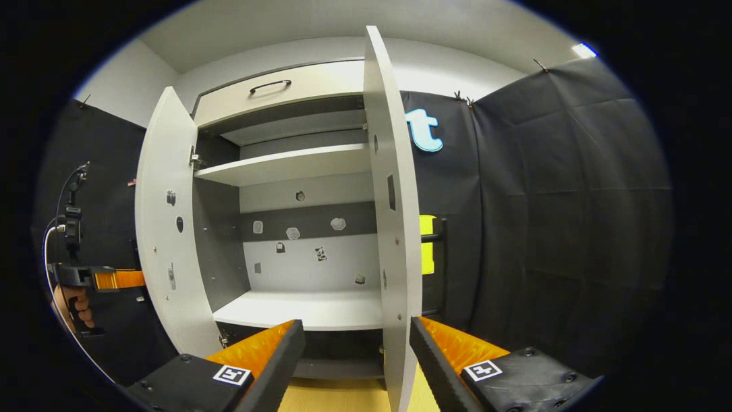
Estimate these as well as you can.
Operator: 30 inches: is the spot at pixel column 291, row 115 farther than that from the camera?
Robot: No.
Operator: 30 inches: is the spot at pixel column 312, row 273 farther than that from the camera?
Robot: No.
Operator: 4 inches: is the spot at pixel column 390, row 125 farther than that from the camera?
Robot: Yes.
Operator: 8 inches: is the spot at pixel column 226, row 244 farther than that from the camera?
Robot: Yes.
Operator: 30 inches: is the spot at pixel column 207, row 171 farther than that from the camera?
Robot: No.
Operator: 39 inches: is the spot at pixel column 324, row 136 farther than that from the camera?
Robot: No.
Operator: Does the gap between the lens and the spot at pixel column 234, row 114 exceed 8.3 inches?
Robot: Yes.
